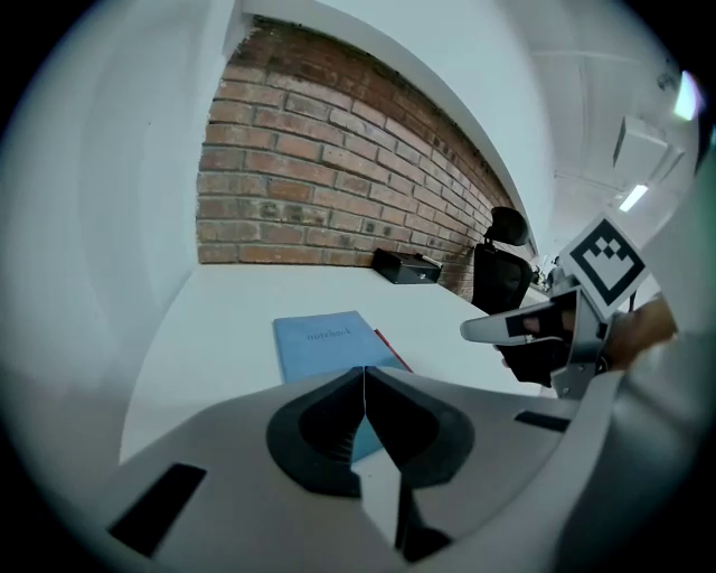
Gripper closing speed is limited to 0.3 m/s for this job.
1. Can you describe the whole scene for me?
A wide fisheye view looks over a white table set against a brick wall, with a few items lying on it. A gripper's dark jaws fill the bottom of the view, and another hand-held device with a black and white marker is at the right. Beyond the table there is a white room with ceiling lights.
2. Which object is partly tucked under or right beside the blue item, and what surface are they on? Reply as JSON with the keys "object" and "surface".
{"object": "thin red item", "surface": "white table"}
3. I'd like to know the distance between the spot at pixel (340,232) and the notebook near (328,345). Answer in cm. Tell me briefly.
38.5 cm
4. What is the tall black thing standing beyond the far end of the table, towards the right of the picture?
A black office chair
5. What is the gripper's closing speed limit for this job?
0.3 m/s
6. Now determine: the notebook near (328,345) or the spot at pixel (355,307), which is farther from the camera? Tell me briefly.
The spot at pixel (355,307) is the farther one.
